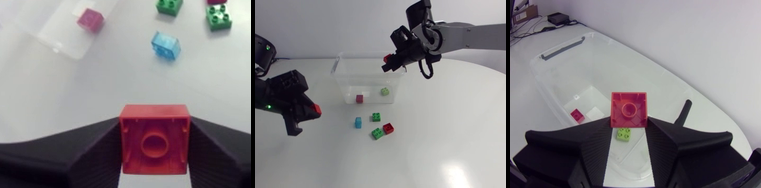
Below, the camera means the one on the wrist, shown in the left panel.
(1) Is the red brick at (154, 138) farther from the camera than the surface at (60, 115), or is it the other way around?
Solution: The surface at (60, 115).
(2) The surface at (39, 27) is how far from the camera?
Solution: 23 centimeters.
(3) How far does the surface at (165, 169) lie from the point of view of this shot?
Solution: 10 centimeters.
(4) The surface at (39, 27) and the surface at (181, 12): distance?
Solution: 21 centimeters.
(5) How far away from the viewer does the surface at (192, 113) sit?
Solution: 26 centimeters.
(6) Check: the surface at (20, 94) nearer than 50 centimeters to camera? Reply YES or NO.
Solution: YES.
